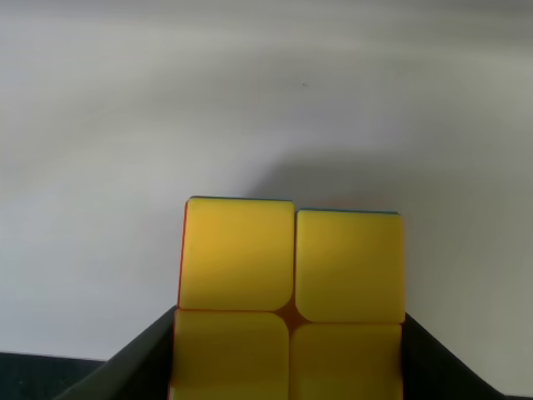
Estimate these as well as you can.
Query: Please report the distance between the lens and pixel (63, 307).
Options: 20cm | 38cm
Result: 20cm
Query: Depth to pixel (355, 243), please.
Options: 8cm | 16cm | 30cm | 4cm
Result: 8cm
Query: Need depth of pixel (328, 360) from the camera.
Options: 8cm | 17cm
Result: 8cm
